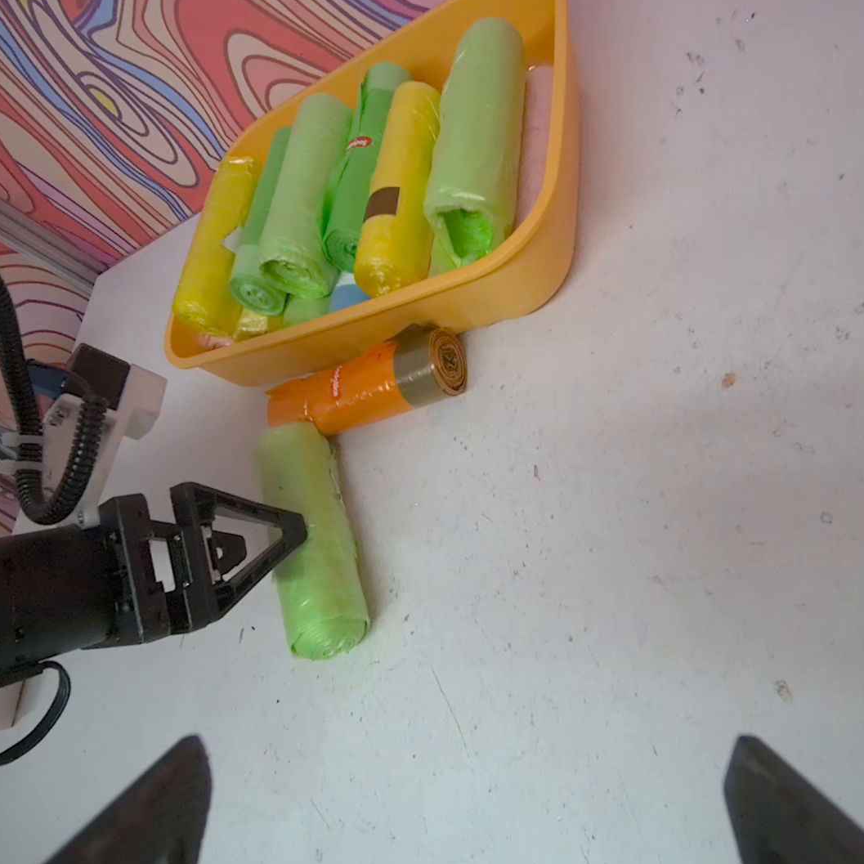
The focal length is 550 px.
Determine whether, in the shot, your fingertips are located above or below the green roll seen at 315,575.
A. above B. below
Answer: B
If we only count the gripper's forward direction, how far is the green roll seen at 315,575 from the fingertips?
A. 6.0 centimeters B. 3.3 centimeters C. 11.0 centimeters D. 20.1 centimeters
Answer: D
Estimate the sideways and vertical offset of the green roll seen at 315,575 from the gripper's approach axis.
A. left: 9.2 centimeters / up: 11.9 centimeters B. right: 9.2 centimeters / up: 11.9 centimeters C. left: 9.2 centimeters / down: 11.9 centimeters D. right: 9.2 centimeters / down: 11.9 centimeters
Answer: C
